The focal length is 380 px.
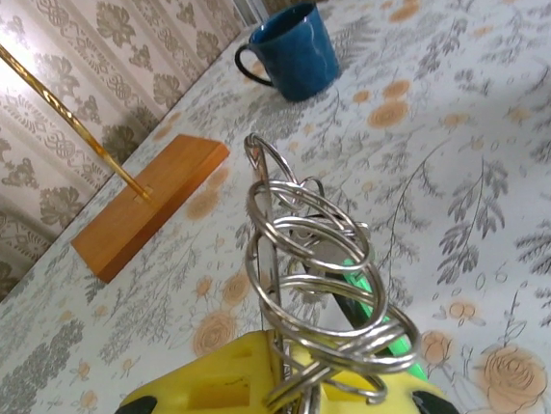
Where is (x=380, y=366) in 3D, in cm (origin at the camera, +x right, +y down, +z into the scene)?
(1.9, 2.9, 6.9)

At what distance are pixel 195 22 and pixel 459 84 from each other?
1.875ft

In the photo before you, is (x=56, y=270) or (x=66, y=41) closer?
(x=56, y=270)

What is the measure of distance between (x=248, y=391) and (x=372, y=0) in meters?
0.641

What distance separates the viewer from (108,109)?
62.7 centimetres

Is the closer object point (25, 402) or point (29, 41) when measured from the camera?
point (25, 402)

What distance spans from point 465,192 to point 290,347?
23.4 cm

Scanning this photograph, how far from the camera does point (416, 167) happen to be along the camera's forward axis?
1.003 feet

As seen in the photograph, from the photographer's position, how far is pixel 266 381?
68mm

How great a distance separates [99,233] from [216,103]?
27.2cm

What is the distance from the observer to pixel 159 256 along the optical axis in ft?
1.313

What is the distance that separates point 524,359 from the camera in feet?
0.604

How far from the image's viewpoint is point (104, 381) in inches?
12.42

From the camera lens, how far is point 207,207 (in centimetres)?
41.9

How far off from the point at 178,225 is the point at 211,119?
22.0 centimetres

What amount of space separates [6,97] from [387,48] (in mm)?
517

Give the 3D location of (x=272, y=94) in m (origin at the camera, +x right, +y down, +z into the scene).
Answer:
(-0.005, -0.158, 0.531)

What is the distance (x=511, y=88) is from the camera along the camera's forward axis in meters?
0.313

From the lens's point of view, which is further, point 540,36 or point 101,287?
point 101,287

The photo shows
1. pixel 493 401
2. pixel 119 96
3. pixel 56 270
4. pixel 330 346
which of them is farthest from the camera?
pixel 119 96

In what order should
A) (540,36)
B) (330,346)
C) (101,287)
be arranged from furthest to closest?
(101,287), (540,36), (330,346)

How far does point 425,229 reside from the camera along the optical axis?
0.263 meters

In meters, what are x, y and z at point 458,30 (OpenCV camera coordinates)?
(0.200, -0.193, 0.410)
